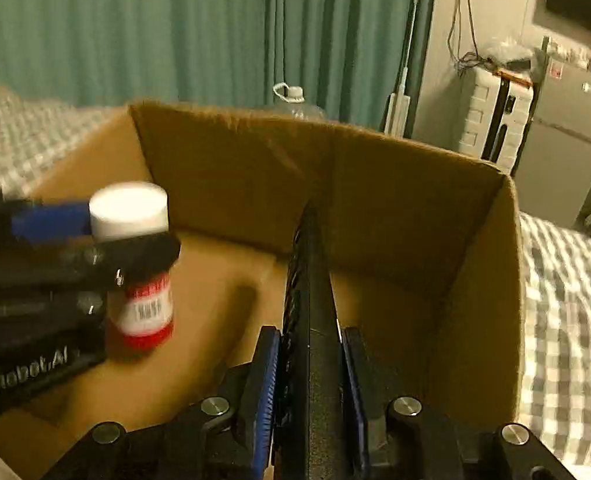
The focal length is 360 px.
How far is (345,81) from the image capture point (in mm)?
1896

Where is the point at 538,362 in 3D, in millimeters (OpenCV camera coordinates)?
(154, 78, 182)

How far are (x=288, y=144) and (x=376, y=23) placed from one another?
6.183 ft

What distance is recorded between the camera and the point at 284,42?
185.6cm

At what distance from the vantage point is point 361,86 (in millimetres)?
1868

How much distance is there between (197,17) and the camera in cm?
130.1

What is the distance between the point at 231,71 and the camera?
1.685 meters

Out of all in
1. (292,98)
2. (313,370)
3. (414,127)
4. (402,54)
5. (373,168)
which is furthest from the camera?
(414,127)

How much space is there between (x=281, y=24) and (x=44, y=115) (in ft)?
5.577

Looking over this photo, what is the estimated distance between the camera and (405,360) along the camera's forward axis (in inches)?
7.20

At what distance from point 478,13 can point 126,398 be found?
6.357 feet

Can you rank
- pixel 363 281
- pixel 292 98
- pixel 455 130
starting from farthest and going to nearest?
1. pixel 455 130
2. pixel 292 98
3. pixel 363 281

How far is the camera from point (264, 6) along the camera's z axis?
68.28 inches

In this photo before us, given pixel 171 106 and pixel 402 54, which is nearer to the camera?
pixel 171 106

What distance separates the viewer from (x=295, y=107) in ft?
4.471

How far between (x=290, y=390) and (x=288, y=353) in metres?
0.016

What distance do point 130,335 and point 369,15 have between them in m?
1.960

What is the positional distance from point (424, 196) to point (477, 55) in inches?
69.86

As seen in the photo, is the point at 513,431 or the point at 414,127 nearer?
the point at 513,431

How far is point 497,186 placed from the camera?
13.9cm

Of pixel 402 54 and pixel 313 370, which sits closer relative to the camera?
pixel 313 370

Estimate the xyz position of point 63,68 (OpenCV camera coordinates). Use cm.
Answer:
(-75.1, -55.0, 88.1)

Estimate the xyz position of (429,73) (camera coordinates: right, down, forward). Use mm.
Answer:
(695, -878, 1646)
